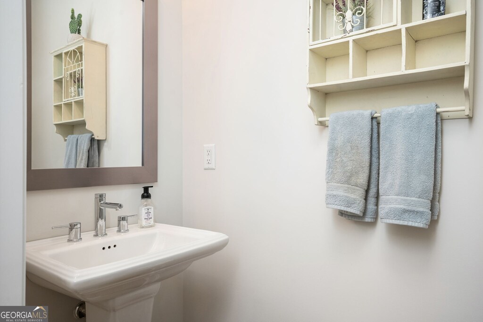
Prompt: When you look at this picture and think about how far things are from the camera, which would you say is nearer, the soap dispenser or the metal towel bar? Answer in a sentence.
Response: Between the soap dispenser and the metal towel bar, the lens is nearest to the metal towel bar.

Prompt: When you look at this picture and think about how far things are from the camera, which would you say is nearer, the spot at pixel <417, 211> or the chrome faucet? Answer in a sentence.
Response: Between the spot at pixel <417, 211> and the chrome faucet, the lens is nearest to the spot at pixel <417, 211>.

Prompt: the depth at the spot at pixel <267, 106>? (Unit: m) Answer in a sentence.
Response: The image puts the spot at pixel <267, 106> at a depth of 1.86 m.

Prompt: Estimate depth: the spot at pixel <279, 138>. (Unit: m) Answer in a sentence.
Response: Relative to the camera, the spot at pixel <279, 138> sits at a depth of 1.82 m.

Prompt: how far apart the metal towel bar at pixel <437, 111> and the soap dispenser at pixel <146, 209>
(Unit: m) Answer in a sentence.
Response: The 3D distance between the metal towel bar at pixel <437, 111> and the soap dispenser at pixel <146, 209> comes to 1.22 m.

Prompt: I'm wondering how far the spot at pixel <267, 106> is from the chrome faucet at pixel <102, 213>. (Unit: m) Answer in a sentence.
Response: Going straight from the chrome faucet at pixel <102, 213> to the spot at pixel <267, 106> covers 0.83 m.

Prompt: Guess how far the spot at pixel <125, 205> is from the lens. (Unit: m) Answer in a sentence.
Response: The image puts the spot at pixel <125, 205> at a depth of 1.90 m.

